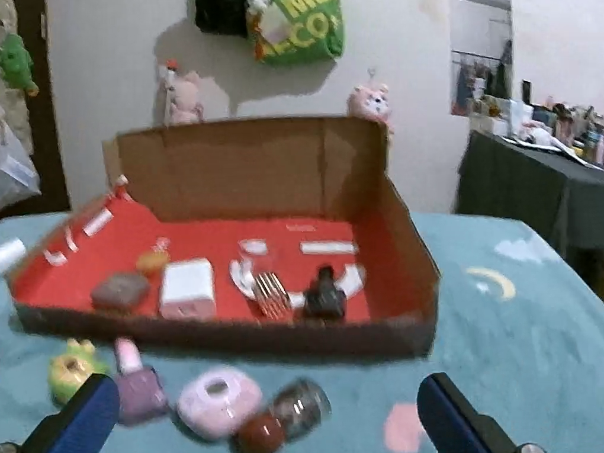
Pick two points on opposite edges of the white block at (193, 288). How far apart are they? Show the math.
True size: about 4.6 cm
Opposite edges: (160, 288), (214, 288)
Apparent size = 214 - 160 = 54 px
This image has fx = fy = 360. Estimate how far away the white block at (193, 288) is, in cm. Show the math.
Distance = focal length * true size / apparent size = 360 * 4.6 / 54 = 30.7 cm
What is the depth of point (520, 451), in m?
0.06
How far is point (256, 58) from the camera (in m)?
1.10
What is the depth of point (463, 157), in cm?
129.4
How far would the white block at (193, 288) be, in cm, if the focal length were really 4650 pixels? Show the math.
Distance = focal length * true size / apparent size = 4650 * 4.6 / 54 = 396.1 cm
